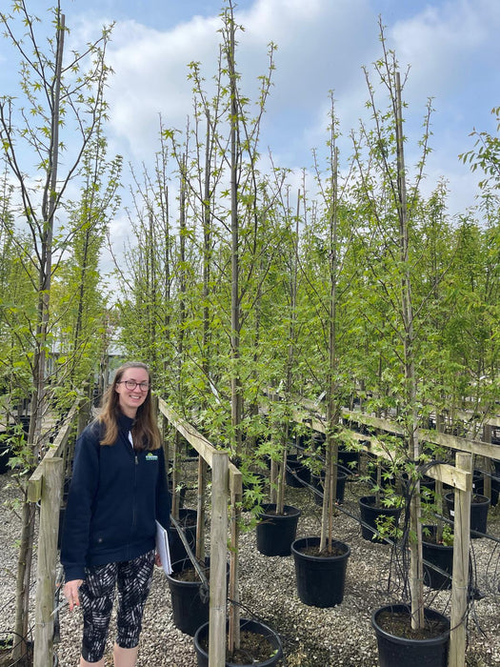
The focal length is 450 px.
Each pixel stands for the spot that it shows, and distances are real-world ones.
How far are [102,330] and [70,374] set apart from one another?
407mm

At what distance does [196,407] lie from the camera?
4422 millimetres

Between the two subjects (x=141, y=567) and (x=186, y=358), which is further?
(x=186, y=358)

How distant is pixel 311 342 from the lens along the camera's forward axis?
214 inches

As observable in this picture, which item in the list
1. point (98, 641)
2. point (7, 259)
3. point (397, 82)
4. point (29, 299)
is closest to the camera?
point (98, 641)

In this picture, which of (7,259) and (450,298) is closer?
(450,298)

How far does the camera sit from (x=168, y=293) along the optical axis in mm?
5324

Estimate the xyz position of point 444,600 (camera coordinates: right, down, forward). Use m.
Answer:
(1.77, 2.43, 4.12)

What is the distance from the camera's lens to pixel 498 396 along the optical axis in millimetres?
5008

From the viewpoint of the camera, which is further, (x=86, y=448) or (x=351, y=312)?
(x=351, y=312)

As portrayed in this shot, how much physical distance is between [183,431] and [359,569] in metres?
2.56

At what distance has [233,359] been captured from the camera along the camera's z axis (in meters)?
2.78

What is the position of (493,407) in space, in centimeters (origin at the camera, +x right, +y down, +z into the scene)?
(276, 83, 511)

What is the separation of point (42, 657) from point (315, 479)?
5.98m

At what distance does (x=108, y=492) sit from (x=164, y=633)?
1.79 meters

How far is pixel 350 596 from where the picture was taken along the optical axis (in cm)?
414

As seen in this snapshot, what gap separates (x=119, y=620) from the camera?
8.50 feet

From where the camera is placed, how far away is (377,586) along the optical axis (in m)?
4.30

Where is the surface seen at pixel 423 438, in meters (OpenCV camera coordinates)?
(1.42, 0.86, 3.71)

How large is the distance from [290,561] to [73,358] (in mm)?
3363

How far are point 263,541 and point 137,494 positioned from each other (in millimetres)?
3018

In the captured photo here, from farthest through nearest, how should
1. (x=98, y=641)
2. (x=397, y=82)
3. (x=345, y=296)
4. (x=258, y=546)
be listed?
(x=258, y=546), (x=345, y=296), (x=397, y=82), (x=98, y=641)

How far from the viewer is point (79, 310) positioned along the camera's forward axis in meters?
5.70
